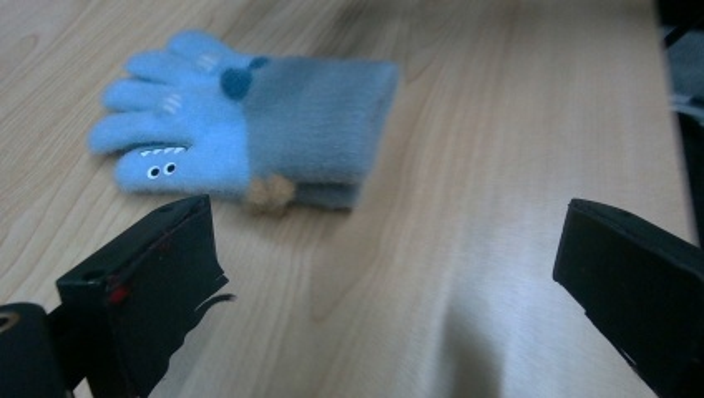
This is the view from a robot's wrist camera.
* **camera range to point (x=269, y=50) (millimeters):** 203
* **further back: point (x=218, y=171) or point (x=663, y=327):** point (x=218, y=171)
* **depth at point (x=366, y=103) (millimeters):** 138
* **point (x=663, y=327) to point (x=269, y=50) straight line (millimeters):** 203
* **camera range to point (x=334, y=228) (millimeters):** 143
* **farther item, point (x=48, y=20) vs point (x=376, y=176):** point (x=48, y=20)
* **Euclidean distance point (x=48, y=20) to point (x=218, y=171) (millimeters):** 186
